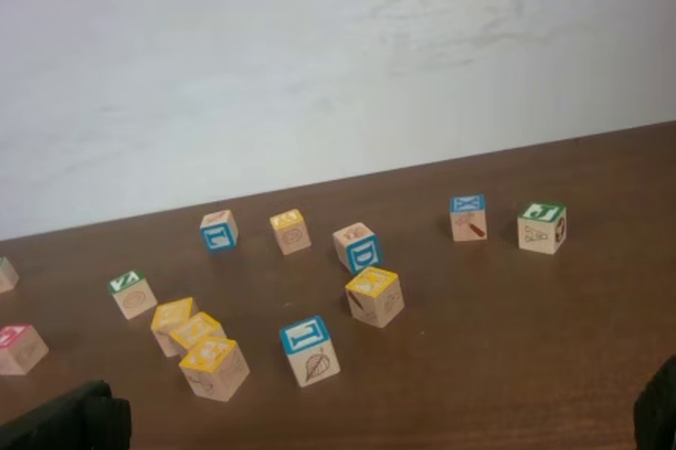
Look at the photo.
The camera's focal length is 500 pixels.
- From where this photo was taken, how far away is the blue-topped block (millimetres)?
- 327 mm
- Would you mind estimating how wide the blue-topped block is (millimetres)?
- 30 mm
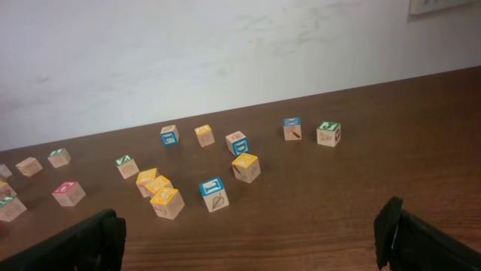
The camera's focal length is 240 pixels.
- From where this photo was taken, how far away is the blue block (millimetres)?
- 327 mm
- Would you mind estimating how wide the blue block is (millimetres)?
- 30 mm
